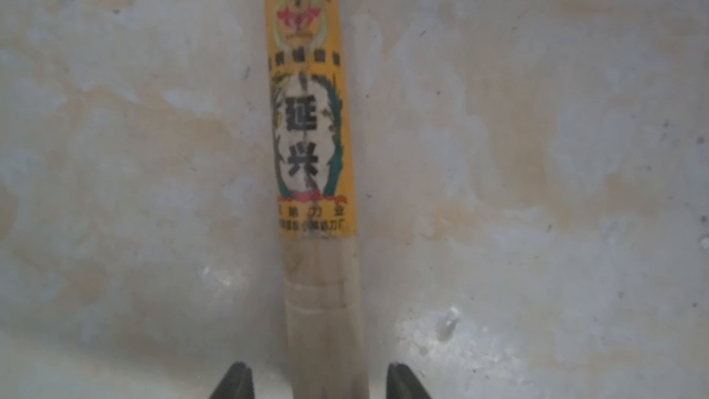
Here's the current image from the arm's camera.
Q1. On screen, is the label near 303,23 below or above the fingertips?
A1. above

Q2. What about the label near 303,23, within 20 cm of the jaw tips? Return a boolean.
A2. true

